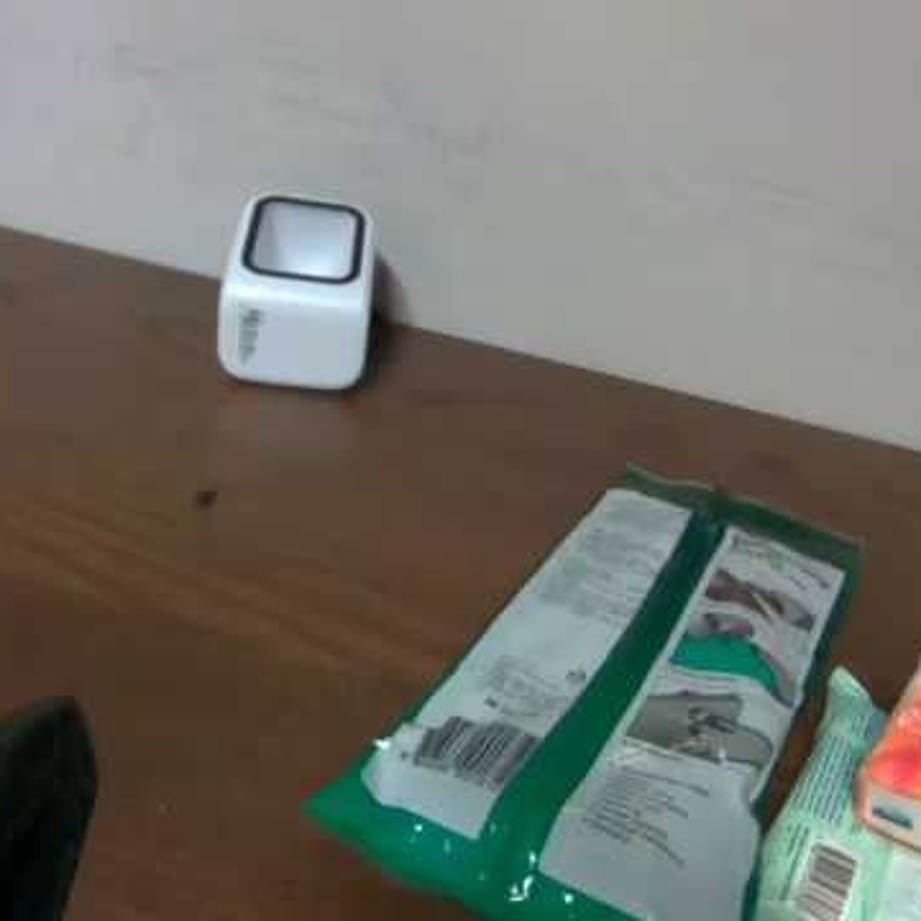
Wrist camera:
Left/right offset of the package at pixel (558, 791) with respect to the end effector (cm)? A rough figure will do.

2 cm to the right.

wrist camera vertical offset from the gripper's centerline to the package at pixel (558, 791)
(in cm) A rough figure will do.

14 cm down.

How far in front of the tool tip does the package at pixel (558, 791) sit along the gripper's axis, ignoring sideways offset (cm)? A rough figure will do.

13 cm.

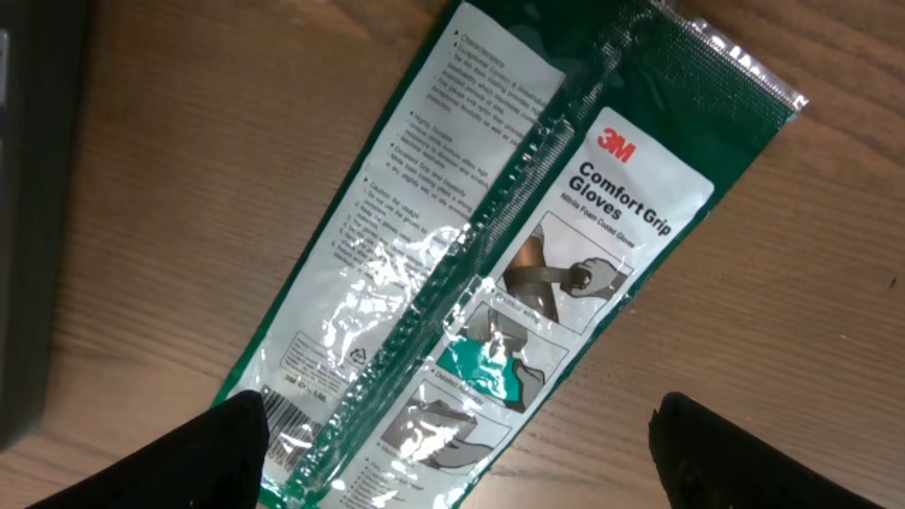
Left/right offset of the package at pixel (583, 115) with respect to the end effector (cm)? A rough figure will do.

5 cm to the right.

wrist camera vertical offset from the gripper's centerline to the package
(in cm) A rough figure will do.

4 cm up.

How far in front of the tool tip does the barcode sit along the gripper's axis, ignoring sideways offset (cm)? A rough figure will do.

9 cm.

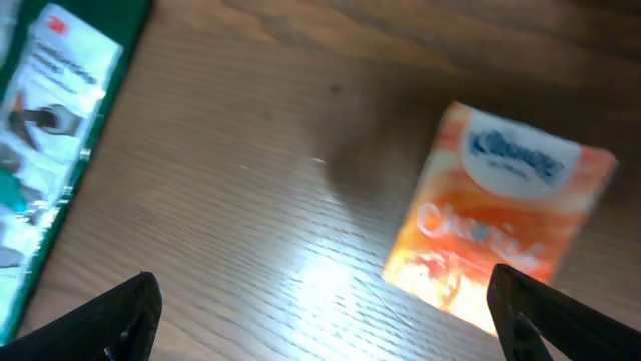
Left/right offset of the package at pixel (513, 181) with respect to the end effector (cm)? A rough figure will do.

7 cm to the right.

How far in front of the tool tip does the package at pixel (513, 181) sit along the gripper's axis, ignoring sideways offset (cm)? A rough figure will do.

3 cm.

